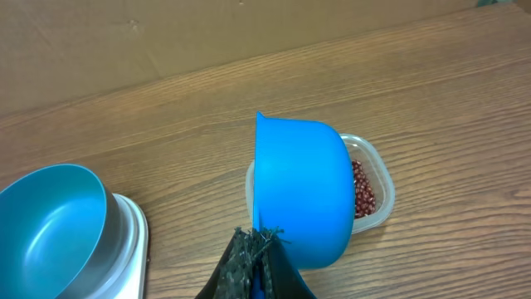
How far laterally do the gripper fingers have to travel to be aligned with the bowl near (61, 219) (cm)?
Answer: left 27.0
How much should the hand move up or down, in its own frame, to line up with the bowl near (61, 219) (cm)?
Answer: down 16.3
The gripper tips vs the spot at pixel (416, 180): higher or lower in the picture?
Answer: lower
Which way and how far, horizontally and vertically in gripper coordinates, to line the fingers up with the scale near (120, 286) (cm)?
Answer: left 16.9, down 20.8
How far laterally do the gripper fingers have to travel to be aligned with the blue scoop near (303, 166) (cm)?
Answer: right 1.6
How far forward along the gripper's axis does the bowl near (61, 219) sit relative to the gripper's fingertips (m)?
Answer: 0.210
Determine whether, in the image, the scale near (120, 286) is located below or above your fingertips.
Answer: below
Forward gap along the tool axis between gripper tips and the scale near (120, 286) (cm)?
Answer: 14.6
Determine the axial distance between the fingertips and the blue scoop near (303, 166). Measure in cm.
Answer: 2.2
